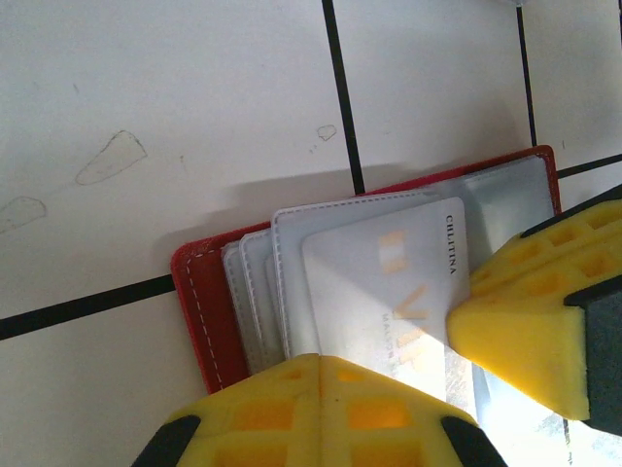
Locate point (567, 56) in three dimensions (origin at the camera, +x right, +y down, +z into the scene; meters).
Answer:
(0.121, -0.084, 0.179)

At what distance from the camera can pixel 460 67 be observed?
0.140 metres

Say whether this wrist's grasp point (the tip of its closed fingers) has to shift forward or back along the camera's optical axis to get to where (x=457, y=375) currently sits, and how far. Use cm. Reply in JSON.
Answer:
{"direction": "forward", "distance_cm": 2.7}

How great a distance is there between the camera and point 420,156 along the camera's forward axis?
13.0cm

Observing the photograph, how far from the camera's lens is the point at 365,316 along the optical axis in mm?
100

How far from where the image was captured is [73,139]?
0.257ft

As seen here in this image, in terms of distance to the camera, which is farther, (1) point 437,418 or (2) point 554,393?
(2) point 554,393

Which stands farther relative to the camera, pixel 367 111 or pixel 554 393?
pixel 367 111

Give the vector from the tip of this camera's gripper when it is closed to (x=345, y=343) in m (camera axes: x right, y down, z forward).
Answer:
(0.008, -0.007, 0.004)

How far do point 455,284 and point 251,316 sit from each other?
0.209 feet

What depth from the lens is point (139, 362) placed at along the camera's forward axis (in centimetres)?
8.5

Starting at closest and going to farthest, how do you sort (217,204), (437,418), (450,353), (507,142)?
(437,418)
(217,204)
(450,353)
(507,142)

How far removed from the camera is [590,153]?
192 millimetres

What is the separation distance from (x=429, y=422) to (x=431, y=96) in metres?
0.107

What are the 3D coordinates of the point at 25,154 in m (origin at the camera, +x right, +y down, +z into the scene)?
(-0.055, -0.016, 0.074)

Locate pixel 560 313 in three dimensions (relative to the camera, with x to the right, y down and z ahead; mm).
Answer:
(59, 18, 89)

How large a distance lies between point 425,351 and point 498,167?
0.240 feet

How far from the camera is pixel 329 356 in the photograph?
91 mm

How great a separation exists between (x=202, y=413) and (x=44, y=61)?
7.4 cm

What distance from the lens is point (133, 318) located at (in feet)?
0.278

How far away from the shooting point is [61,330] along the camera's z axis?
0.255ft

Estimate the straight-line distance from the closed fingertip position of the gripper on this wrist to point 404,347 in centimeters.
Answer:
2.9

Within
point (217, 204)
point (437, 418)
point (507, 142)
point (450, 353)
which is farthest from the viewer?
point (507, 142)

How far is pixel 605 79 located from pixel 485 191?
135mm

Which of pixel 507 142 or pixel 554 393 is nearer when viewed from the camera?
pixel 554 393

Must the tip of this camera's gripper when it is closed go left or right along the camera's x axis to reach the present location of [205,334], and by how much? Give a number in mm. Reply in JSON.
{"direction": "left", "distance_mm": 25}
